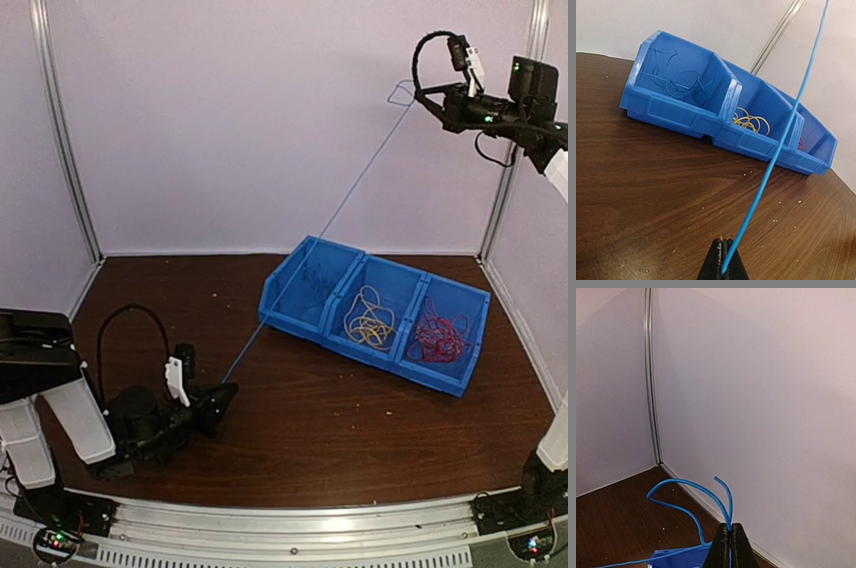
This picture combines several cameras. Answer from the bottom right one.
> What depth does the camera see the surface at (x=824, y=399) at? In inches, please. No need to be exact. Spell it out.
Thirteen inches.
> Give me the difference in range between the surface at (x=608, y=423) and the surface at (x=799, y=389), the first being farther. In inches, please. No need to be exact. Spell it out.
Seventeen inches.
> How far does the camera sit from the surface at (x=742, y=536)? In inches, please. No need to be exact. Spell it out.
Three inches.
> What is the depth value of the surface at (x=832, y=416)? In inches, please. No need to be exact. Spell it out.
Twelve inches.
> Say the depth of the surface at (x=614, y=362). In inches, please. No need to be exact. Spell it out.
Twenty-nine inches.
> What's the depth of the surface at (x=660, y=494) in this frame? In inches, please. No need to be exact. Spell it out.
Thirty-one inches.
